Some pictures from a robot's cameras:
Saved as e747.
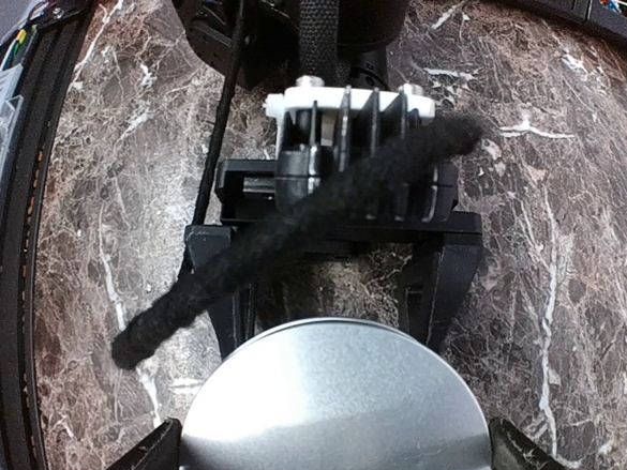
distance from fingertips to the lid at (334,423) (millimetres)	14
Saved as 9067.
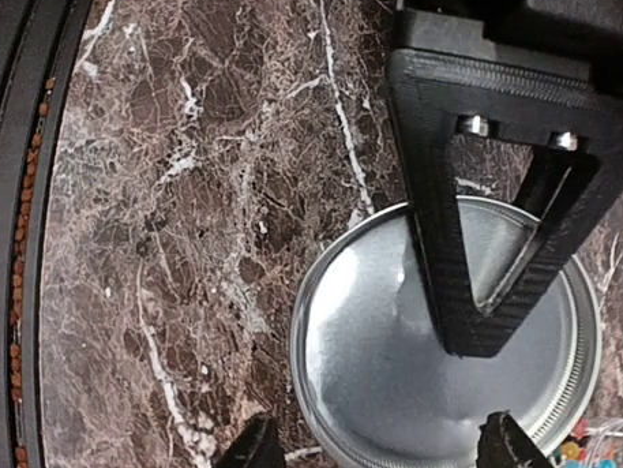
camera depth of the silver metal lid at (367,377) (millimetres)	123
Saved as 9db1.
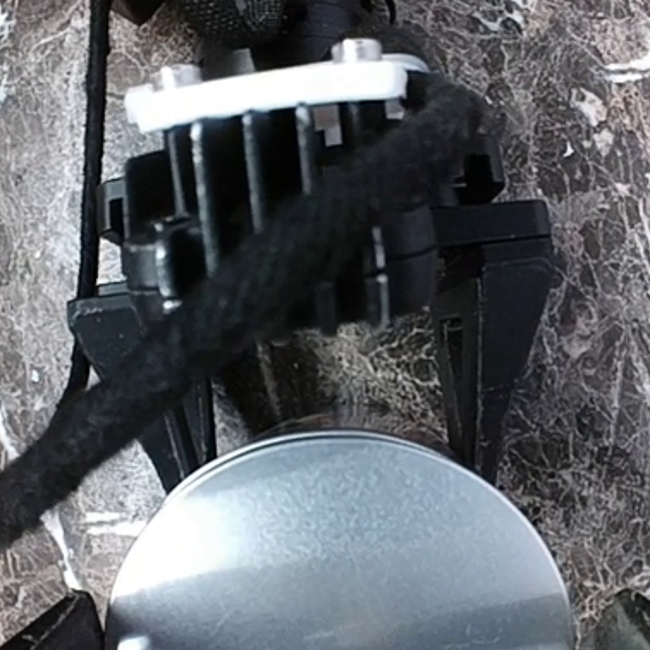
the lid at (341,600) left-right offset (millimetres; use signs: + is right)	-2
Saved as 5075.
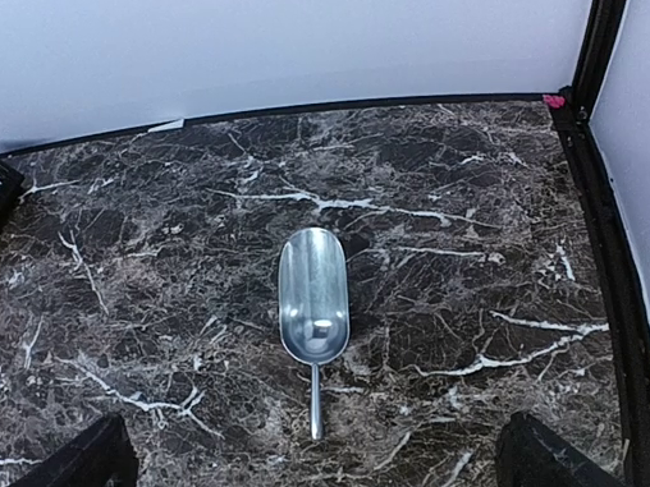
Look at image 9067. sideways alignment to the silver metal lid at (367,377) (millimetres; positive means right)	-4
